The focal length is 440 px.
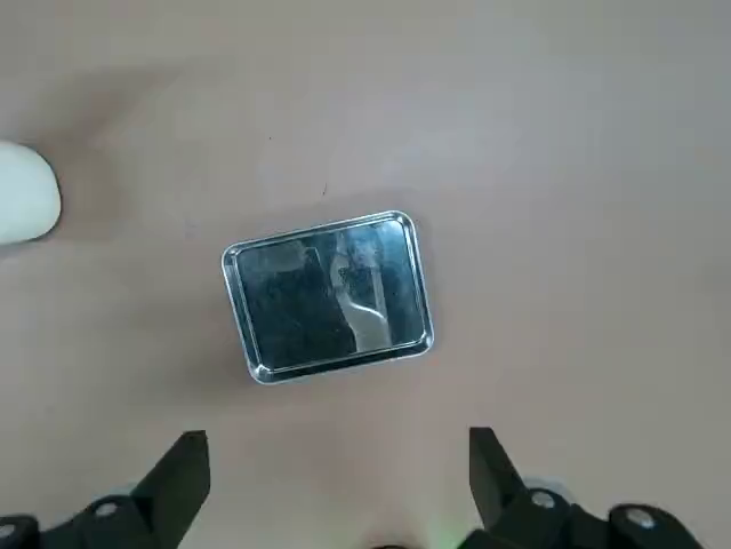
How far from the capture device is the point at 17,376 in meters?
0.64

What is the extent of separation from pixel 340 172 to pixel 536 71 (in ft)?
0.94

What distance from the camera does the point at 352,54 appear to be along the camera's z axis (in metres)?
0.57

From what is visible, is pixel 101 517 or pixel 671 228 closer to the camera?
pixel 101 517

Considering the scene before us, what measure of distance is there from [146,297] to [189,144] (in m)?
0.22

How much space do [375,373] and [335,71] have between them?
0.42 meters

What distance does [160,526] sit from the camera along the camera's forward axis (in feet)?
0.36

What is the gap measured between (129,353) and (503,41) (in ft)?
2.20

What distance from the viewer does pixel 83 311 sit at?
629 mm

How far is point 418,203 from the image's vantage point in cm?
60.5

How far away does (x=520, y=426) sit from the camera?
2.140 feet

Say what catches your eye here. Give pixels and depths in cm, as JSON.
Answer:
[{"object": "metal tray", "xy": [329, 296], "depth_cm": 61.5}]

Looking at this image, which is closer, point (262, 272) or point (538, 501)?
point (538, 501)

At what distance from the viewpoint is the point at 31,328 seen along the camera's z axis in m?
0.63

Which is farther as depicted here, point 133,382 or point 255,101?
point 133,382

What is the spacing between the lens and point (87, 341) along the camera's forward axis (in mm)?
635

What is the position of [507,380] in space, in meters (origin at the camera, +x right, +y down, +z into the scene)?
(0.205, 0.151, 0.642)

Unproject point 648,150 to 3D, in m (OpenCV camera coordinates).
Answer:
(0.379, -0.170, 0.591)
